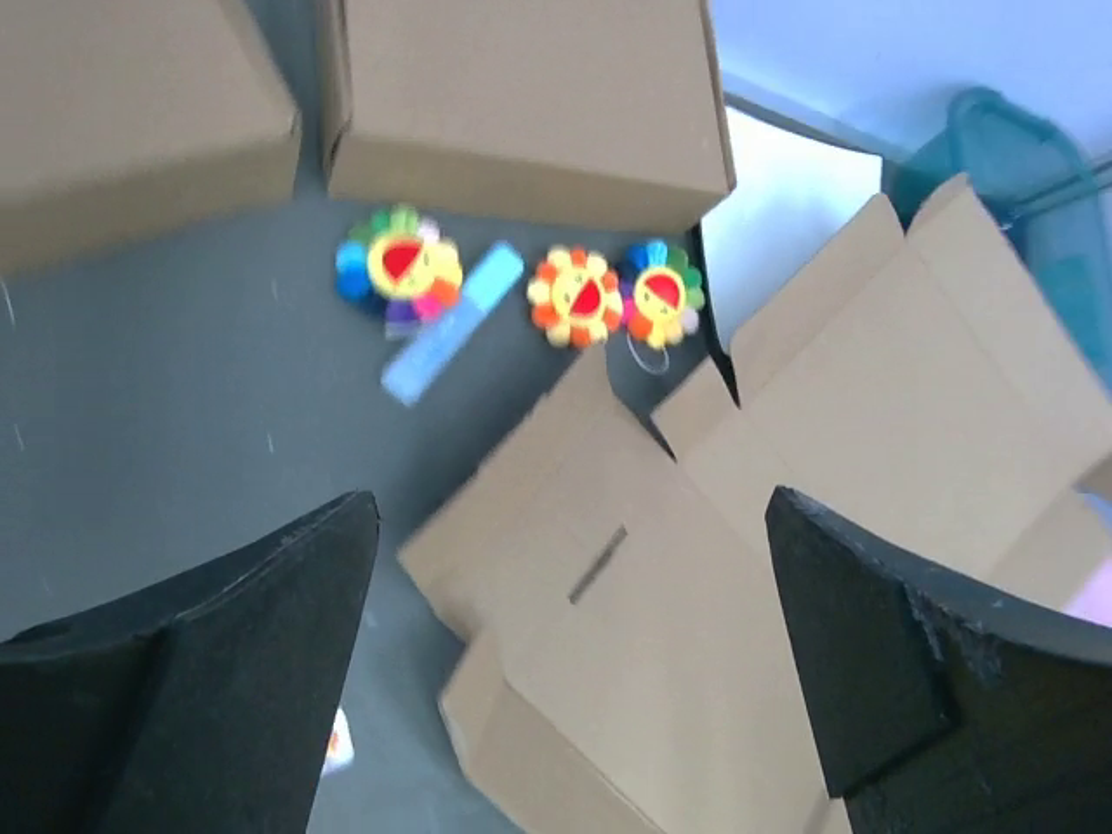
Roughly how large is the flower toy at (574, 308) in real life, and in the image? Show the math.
True size ≈ 6.3 cm
Opposite edges: (574, 249), (574, 344)
Size in the image = 344 - 249 = 95 px
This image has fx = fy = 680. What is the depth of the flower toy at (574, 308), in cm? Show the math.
Depth = focal length × true size / size in the image = 680 × 6.3 / 95 = 45.1 cm
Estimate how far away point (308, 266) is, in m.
0.377
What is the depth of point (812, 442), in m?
0.498
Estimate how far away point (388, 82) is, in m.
0.353
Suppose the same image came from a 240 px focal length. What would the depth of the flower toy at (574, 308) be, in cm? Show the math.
Depth = focal length × true size / size in the image = 240 × 6.3 / 95 = 15.9 cm
